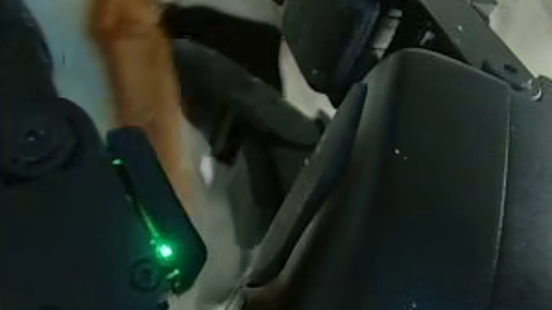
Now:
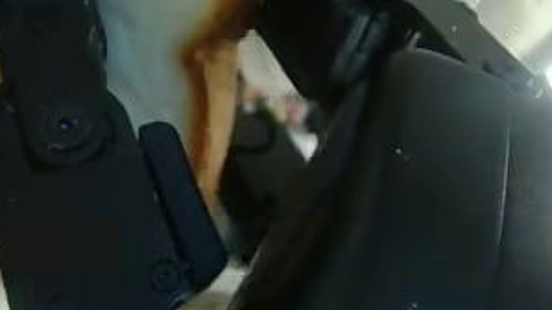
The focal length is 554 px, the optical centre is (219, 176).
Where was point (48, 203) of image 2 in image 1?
moved
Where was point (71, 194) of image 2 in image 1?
moved
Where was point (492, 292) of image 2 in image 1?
on the gripper
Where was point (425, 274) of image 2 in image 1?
on the gripper
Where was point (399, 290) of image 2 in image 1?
on the gripper
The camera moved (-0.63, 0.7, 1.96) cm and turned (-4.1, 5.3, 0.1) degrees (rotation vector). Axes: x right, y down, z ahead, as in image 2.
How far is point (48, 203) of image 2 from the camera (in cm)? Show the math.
In image 1: it moved, so can't triangulate
Depth ~ 7.5 cm
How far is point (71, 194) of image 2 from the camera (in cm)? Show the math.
In image 1: it moved, so can't triangulate
Depth ~ 7.5 cm
